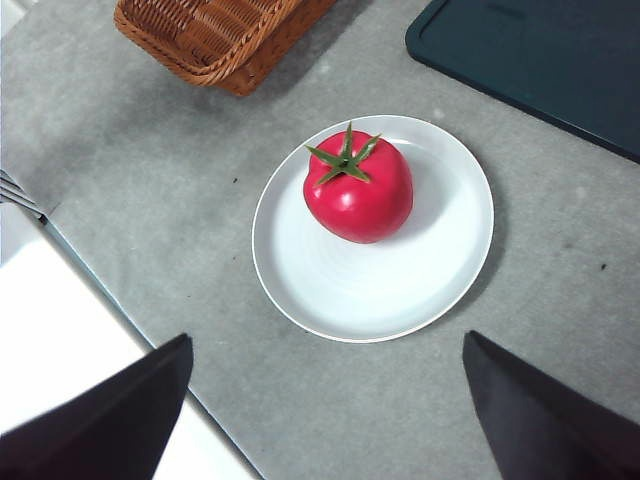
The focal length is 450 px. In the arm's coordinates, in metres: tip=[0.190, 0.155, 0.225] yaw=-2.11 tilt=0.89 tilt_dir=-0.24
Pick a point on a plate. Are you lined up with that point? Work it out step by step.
Plate: pixel (400, 290)
Going straight down, the gripper lands at: (433, 415)
Offset right in the picture: about -0.014 m
Offset up in the picture: about 0.085 m
Picture right, in the arm's axes = (cos(yaw), sin(yaw)) = (cos(-2.11), sin(-2.11)) = (-0.513, -0.858)
Picture up, in the arm's axes = (-sin(yaw), cos(yaw)) = (0.858, -0.513)
Move = offset right * picture right + offset up * picture up = -0.014 * (-0.513, -0.858) + 0.085 * (0.858, -0.513) = (0.080, -0.032) m
New position = tip + move = (0.190, 0.155) + (0.080, -0.032) = (0.270, 0.123) m
Length of the move = sqrt(0.080^2 + (-0.032)^2) = 0.086 m
Lined up (within 0.02 m)? 0.086 >= 0.02, so no
